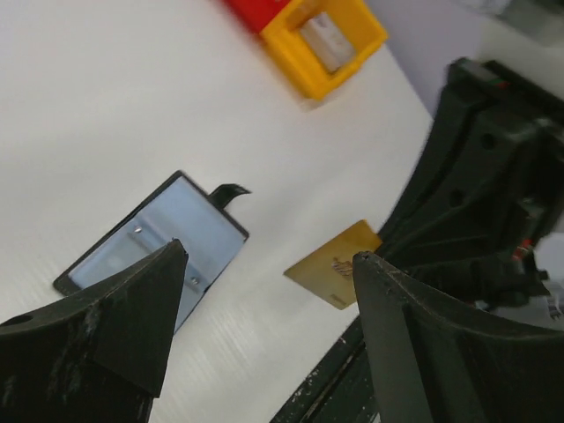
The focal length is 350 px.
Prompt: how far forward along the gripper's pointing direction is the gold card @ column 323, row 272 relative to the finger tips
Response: I'd say 1.0 inches.

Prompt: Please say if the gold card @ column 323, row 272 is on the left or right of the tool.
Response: I'm going with right.

